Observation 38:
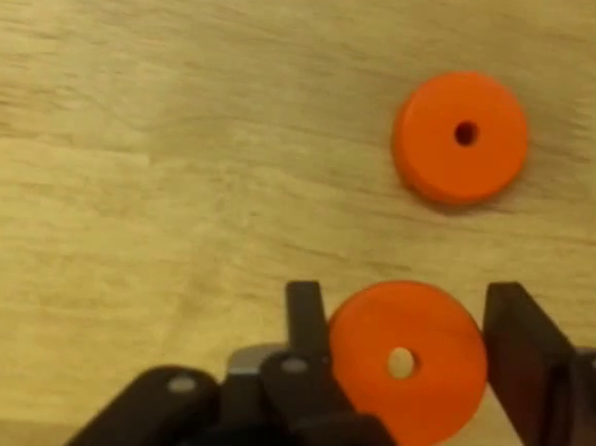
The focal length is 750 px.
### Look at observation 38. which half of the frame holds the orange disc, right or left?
right

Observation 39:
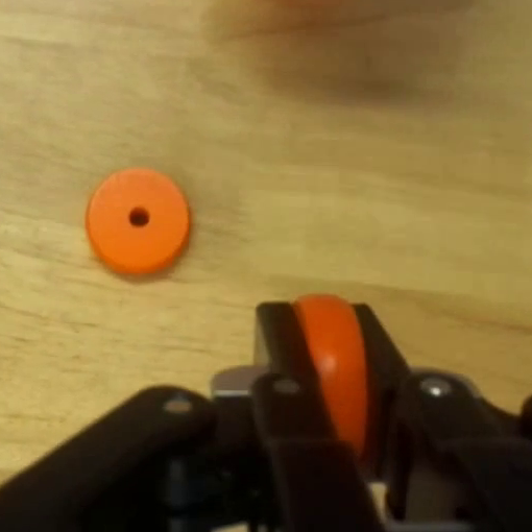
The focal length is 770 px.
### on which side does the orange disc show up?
left

